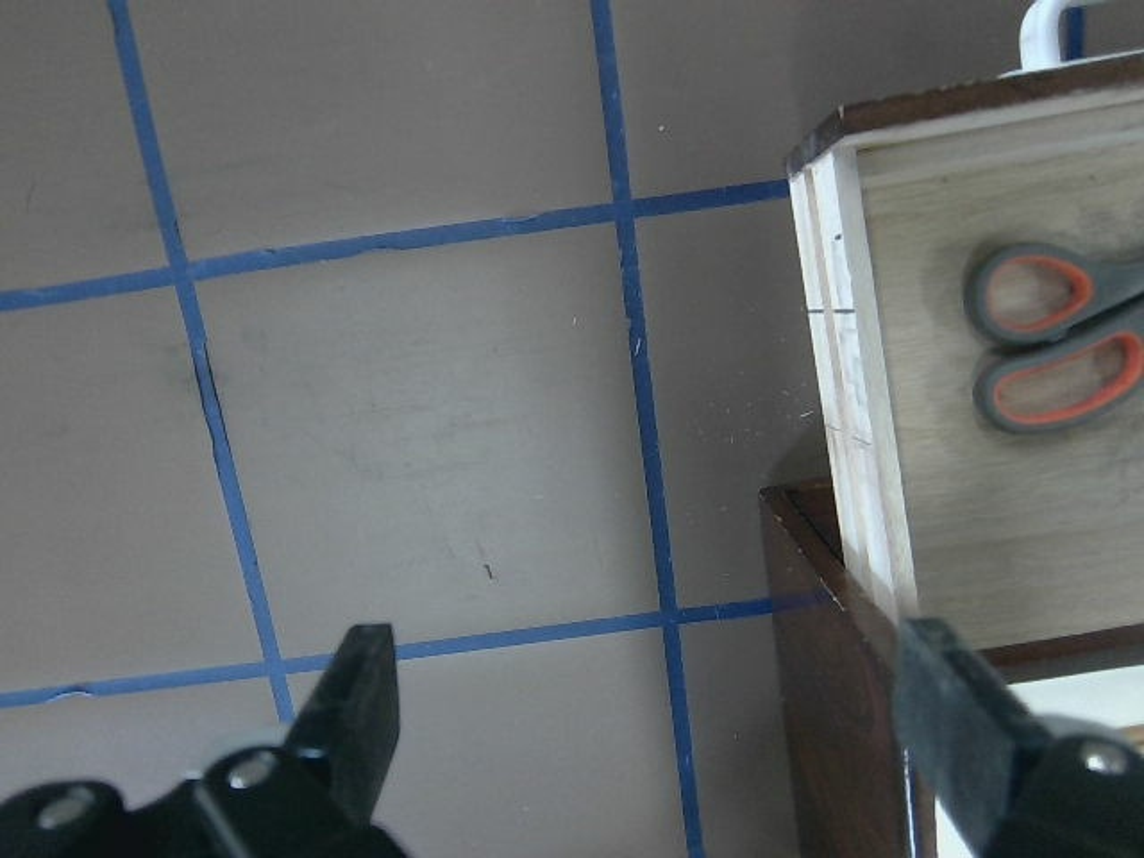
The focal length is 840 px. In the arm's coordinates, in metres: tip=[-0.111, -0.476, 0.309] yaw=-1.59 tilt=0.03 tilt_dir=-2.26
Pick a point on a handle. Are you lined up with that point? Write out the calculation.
Handle: at (1050, 388)
Where the gripper would land: (604, 372)
Offset right in the image ≈ 0.178 m
Offset up in the image ≈ 0.009 m
Image right, in the arm's axes = (cos(yaw), sin(yaw)) = (cos(-1.59), sin(-1.59)) = (-0.019, -1.000)
Image up, in the arm's axes = (-sin(yaw), cos(yaw)) = (1.000, -0.019)
Move = offset right * image right + offset up * image up = 0.178 * (-0.019, -1.000) + 0.009 * (1.000, -0.019) = (0.006, -0.178) m
New position = tip + move = (-0.111, -0.476) + (0.006, -0.178) = (-0.105, -0.654) m
Length of the move = sqrt(0.006^2 + (-0.178)^2) = 0.178 m
Lined up (within 0.02 m)? 0.178 >= 0.02, so no
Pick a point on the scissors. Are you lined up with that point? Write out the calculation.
Scissors: at (1055, 302)
Where the gripper would land: (604, 372)
Offset right in the image ≈ 0.179 m
Offset up in the image ≈ 0.043 m
Image right, in the arm's axes = (cos(yaw), sin(yaw)) = (cos(-1.59), sin(-1.59)) = (-0.019, -1.000)
Image up, in the arm's axes = (-sin(yaw), cos(yaw)) = (1.000, -0.019)
Move = offset right * image right + offset up * image up = 0.179 * (-0.019, -1.000) + 0.043 * (1.000, -0.019) = (0.040, -0.180) m
New position = tip + move = (-0.111, -0.476) + (0.040, -0.180) = (-0.071, -0.656) m
Length of the move = sqrt(0.040^2 + (-0.180)^2) = 0.184 m
Lined up (within 0.02 m)? 0.184 >= 0.02, so no
